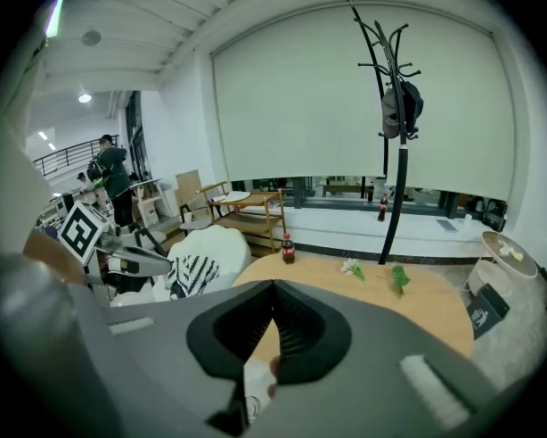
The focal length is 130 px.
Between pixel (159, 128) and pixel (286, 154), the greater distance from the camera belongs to pixel (159, 128).
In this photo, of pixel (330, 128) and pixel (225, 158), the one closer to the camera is pixel (330, 128).
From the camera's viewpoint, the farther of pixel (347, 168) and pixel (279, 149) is pixel (279, 149).
